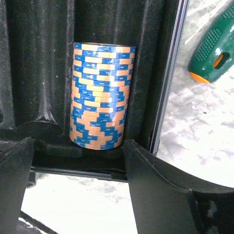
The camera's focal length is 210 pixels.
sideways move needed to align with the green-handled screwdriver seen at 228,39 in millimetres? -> right by 94 mm
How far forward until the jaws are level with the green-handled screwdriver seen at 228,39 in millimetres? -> 38 mm
